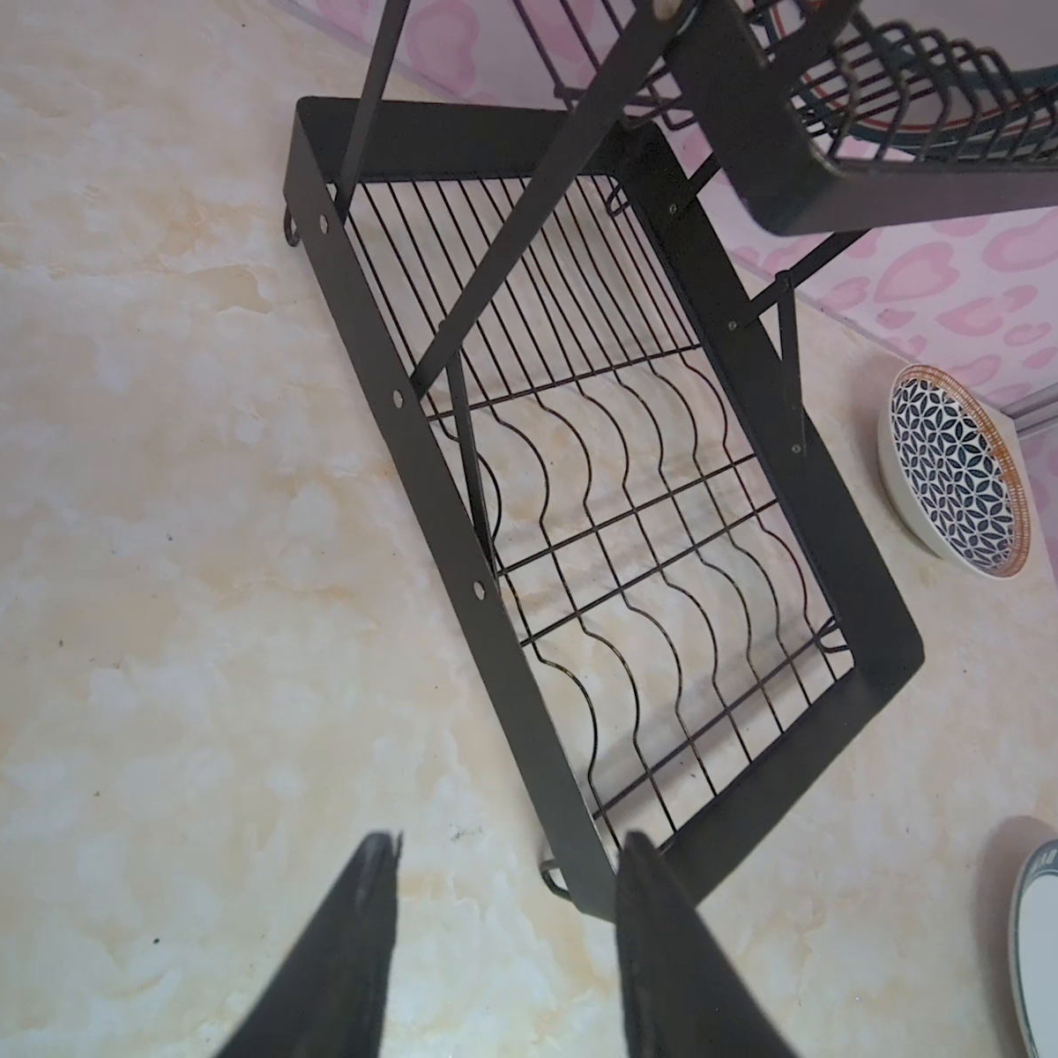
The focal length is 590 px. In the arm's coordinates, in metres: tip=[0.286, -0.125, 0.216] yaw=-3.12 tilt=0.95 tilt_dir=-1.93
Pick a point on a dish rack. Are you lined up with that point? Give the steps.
Dish rack: at (686, 622)
Spot straight below the gripper: (297, 814)
Offset right in the image ≈ 0.231 m
Offset up in the image ≈ 0.103 m
Image right, in the arm's axes = (cos(yaw), sin(yaw)) = (cos(-3.12), sin(-3.12)) = (-1.000, -0.022)
Image up, in the arm's axes = (-sin(yaw), cos(yaw)) = (0.022, -1.000)
Move = offset right * image right + offset up * image up = 0.231 * (-1.000, -0.022) + 0.103 * (0.022, -1.000) = (-0.229, -0.108) m
Goal = tip + move = (0.286, -0.125) + (-0.229, -0.108) = (0.057, -0.233) m
Length of the move = sqrt((-0.229)^2 + (-0.108)^2) = 0.253 m
Lined up (within 0.02 m)? 0.253 >= 0.02, so no
